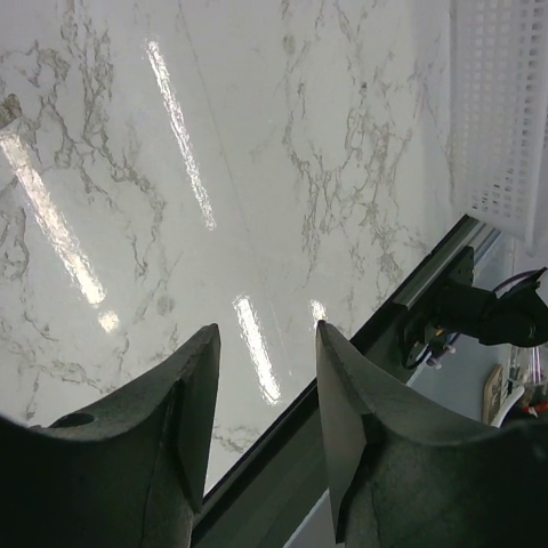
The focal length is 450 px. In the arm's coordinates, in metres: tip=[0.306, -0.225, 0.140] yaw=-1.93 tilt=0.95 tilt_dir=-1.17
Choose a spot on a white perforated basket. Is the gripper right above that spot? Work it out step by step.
White perforated basket: at (531, 57)
Going straight down, the gripper lands at: (93, 263)
Offset right in the image ~ 0.380 m
Offset up in the image ~ 0.135 m
Image right, in the arm's axes = (cos(yaw), sin(yaw)) = (cos(-1.93), sin(-1.93)) = (-0.352, -0.936)
Image up, in the arm's axes = (-sin(yaw), cos(yaw)) = (0.936, -0.352)
Move = offset right * image right + offset up * image up = 0.380 * (-0.352, -0.936) + 0.135 * (0.936, -0.352) = (-0.007, -0.403) m
Target = tip + move = (0.306, -0.225) + (-0.007, -0.403) = (0.299, -0.628) m
Distance to move = sqrt((-0.007)**2 + (-0.403)**2) = 0.403 m
Lined up (within 0.02 m)? 0.403 >= 0.02, so no
